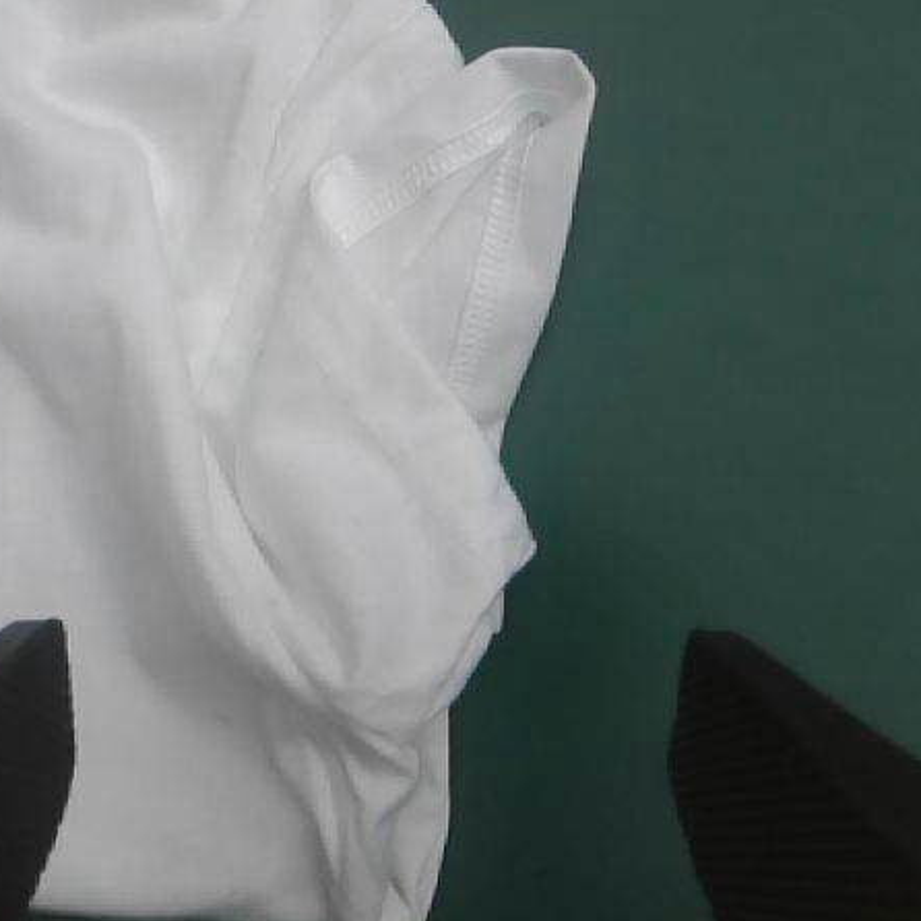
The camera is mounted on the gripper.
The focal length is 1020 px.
| lateral and vertical end effector move to the sleeve @ (480, 166) | 3 centimetres to the right, 4 centimetres up |
| fingertips to the sleeve @ (480, 166) along approach axis | 17 centimetres |
